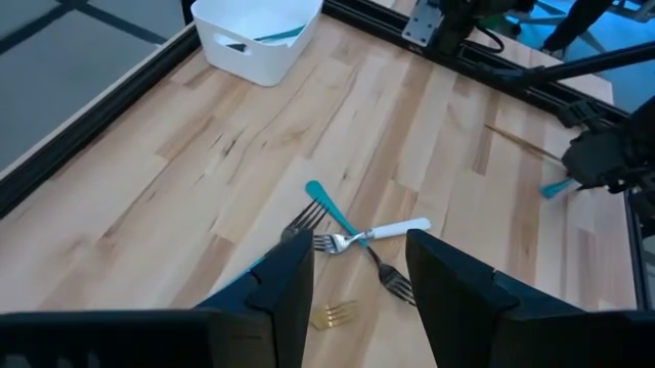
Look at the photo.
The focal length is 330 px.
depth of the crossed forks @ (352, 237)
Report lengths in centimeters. 39.9
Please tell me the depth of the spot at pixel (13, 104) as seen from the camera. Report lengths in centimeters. 133.6
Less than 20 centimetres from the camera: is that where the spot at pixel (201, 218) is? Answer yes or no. no
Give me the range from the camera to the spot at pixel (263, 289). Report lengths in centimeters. 6.6
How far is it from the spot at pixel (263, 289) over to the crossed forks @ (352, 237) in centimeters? 33.8
